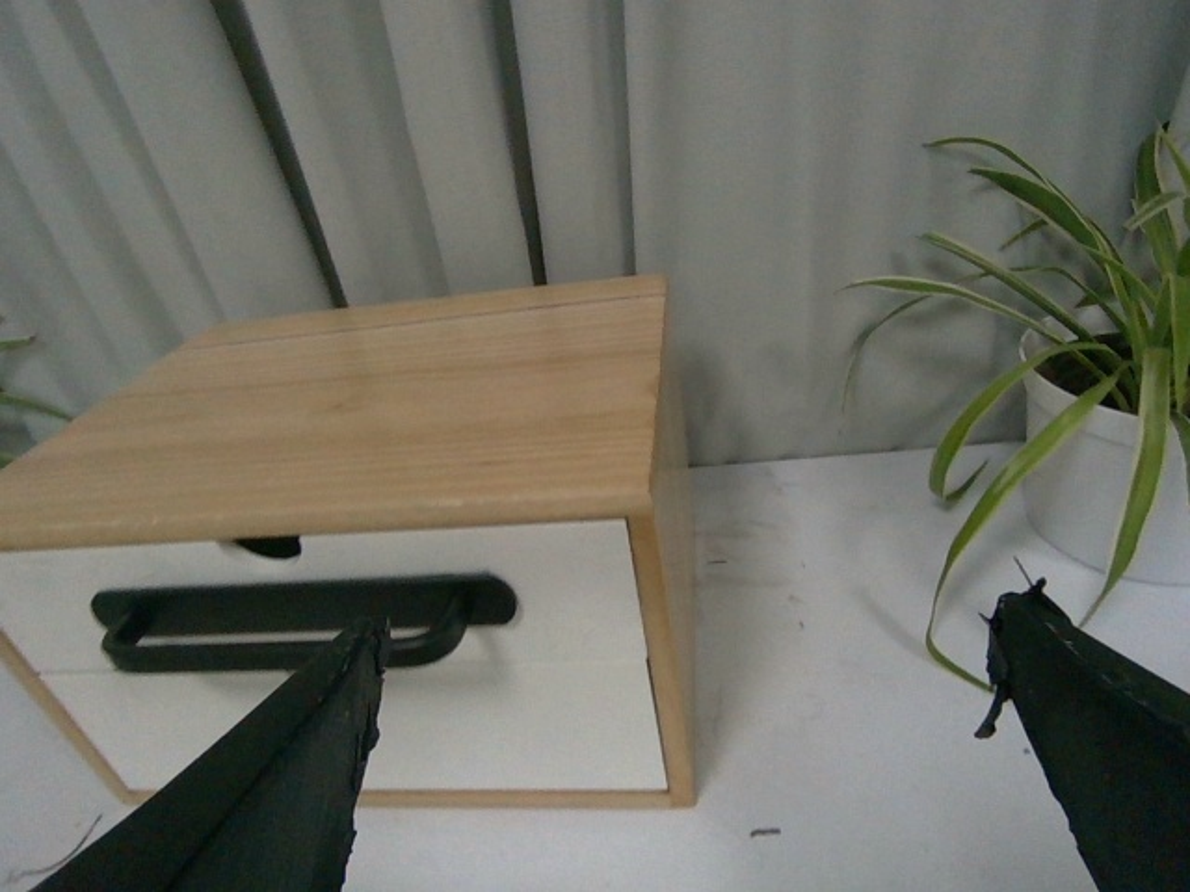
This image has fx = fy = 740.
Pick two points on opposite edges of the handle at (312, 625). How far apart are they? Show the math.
Actual span ≈ 19.3 cm
Edges: (104, 633), (511, 618)
Span in pixels = √((511 - 104)² + (633 - 618)²) = 407 px
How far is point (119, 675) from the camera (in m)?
0.382
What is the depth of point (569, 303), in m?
0.495
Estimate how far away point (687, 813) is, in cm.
40.1
